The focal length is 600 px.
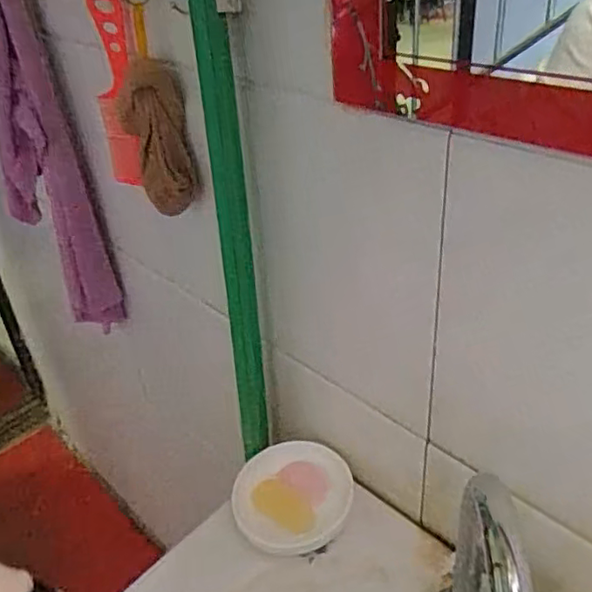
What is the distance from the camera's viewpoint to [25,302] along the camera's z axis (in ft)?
5.844

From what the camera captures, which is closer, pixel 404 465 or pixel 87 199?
pixel 404 465

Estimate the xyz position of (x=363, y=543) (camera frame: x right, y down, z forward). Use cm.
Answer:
(6.9, 25.0, 61.6)

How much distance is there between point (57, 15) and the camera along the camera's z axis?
693 millimetres

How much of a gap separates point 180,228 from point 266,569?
48.2 centimetres

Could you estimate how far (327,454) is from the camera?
26.82 inches

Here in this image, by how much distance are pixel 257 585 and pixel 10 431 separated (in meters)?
1.476

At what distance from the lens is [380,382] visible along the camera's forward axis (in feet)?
1.973

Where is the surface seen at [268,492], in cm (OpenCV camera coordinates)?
(-2.9, 21.1, 66.1)

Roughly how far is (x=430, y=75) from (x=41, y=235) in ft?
4.928

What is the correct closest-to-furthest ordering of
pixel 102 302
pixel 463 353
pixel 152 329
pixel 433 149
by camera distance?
1. pixel 433 149
2. pixel 463 353
3. pixel 102 302
4. pixel 152 329

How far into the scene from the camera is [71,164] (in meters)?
0.828

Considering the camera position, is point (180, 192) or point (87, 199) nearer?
point (180, 192)

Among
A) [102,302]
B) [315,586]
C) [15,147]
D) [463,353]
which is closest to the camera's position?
[463,353]

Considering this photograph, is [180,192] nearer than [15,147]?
Yes

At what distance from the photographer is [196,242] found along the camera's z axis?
91.1 cm

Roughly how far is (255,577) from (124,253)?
0.506m

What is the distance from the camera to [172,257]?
3.016 feet

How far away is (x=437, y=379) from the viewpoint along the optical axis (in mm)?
550

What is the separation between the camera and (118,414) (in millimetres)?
1849

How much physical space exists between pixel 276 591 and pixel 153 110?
501mm

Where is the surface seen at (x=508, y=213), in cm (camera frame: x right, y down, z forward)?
(15.7, -6.1, 42.8)

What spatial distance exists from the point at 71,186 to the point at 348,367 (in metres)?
0.488
